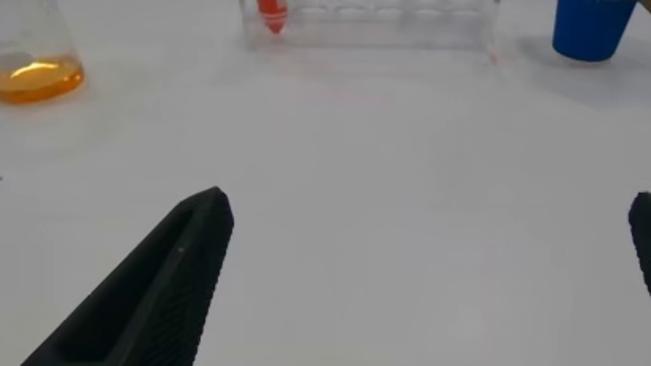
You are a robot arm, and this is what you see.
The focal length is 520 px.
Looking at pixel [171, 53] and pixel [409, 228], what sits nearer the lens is pixel [409, 228].
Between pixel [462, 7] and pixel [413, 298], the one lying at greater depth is pixel [462, 7].
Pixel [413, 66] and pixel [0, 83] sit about 34.6 centimetres from each other.
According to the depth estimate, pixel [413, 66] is 49.5 centimetres from the camera.
